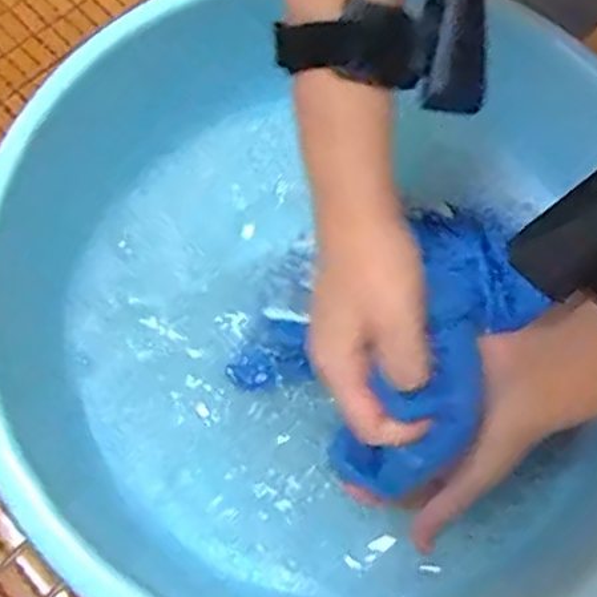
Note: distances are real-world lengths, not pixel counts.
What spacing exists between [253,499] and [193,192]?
198 mm

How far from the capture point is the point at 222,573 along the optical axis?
465 mm

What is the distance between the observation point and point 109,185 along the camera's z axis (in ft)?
1.641

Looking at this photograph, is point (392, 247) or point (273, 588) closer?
point (392, 247)

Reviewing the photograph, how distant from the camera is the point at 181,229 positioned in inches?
20.52

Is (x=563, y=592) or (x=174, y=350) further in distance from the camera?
(x=174, y=350)

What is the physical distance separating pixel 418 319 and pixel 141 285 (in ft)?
0.697

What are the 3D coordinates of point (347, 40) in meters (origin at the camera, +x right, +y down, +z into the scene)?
(0.021, -0.112, 0.333)

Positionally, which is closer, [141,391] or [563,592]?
[563,592]

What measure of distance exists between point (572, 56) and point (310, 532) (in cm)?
29.6

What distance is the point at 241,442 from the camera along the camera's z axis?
1.579 ft

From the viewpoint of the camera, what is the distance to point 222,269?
516 mm

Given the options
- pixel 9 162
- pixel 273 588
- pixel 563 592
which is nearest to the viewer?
pixel 563 592

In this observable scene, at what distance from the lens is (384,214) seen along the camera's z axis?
357 mm

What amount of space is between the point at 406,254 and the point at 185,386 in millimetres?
187

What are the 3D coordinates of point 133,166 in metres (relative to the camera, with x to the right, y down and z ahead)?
(-0.106, -0.085, 0.503)

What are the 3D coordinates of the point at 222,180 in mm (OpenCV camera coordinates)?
(-51, -81, 535)

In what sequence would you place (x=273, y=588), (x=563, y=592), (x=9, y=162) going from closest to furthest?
(x=563, y=592), (x=9, y=162), (x=273, y=588)

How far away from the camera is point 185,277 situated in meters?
0.510

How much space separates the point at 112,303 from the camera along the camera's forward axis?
0.493m

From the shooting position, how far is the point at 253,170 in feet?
1.762

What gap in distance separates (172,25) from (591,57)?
0.757 feet

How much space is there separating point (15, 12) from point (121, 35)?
22.8 centimetres
